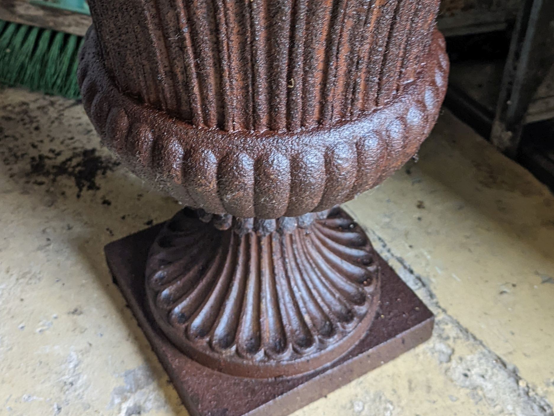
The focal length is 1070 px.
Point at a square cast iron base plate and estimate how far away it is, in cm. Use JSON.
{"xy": [256, 394], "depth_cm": 78.7}
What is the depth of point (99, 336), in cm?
85.2
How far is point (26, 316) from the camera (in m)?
0.87
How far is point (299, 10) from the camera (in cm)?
60.6
